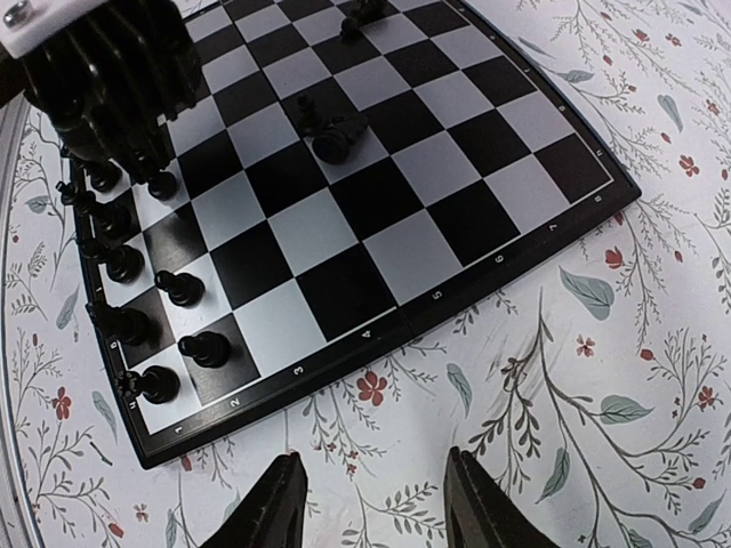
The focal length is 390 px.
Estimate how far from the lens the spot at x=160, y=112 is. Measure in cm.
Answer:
Roughly 6.9 centimeters.
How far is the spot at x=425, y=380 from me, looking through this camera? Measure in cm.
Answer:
Approximately 16.5 centimeters.
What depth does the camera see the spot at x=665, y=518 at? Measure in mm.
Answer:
It's 132 millimeters away.
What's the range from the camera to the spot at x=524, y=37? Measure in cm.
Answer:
Roughly 21.8 centimeters.
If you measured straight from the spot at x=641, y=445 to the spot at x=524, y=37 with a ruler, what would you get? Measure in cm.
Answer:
25.8 centimeters
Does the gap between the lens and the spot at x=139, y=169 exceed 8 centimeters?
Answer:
Yes.
